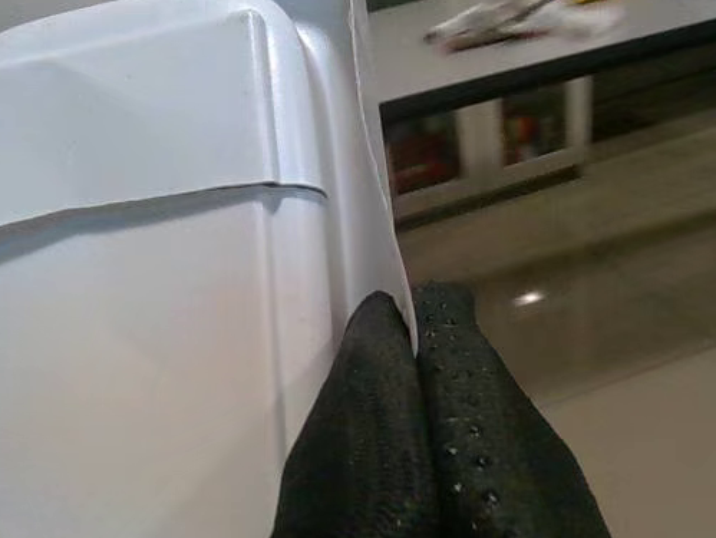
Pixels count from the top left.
Q1. Report the depth value at the point at (39, 504). Use cm.
A1. I'd say 9.6 centimetres.

Q2. Distance of the point at (184, 474) from the lens (cm)?
A2. The point at (184, 474) sits about 9.2 centimetres away.

Q3. I want to know how far the container near (126, 294) is from the camera. Use cm.
A3. I'd say 9.8 centimetres.

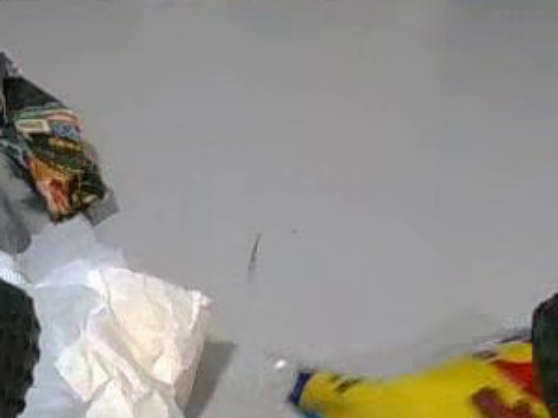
Q4. Report the depth value at the crumpled tissue near (131, 366). Use cm.
A4. I'd say 18.6 centimetres.

Q5. Distance of the point at (486, 234) from the lens (cm)?
A5. The point at (486, 234) sits about 28.4 centimetres away.

Q6. I want to know how far the point at (25, 381) is from the camera. Use cm.
A6. I'd say 9.6 centimetres.

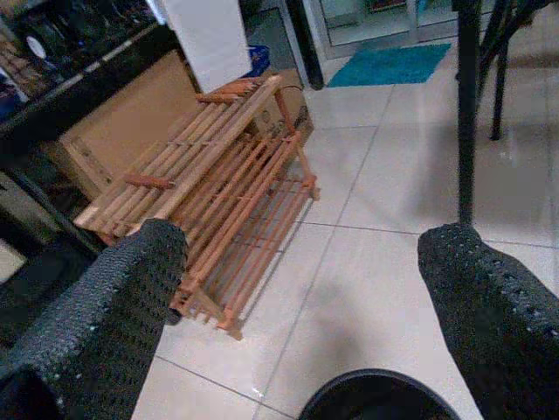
Q7. Report the depth value at the point at (108, 181). Use cm.
A7. I'd say 92.9 centimetres.

Q8. Distance of the point at (86, 122) from the lens (cm)?
A8. The point at (86, 122) sits about 87.6 centimetres away.

Q9. I want to know how far the point at (132, 201) is from the camera. Use cm.
A9. I'd say 79.6 centimetres.

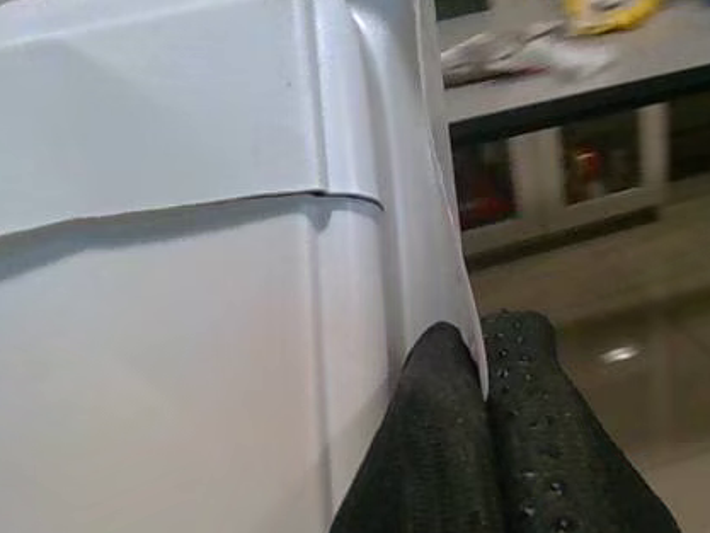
Q10. Report the depth value at the point at (140, 498). Use cm.
A10. I'd say 9.4 centimetres.

Q11. Distance of the white foam clamshell food box near (140, 324) from the lens (cm)?
A11. The white foam clamshell food box near (140, 324) sits about 9.7 centimetres away.

Q12. I want to know how far the point at (269, 385) is from the camera. Use cm.
A12. I'd say 9.2 centimetres.

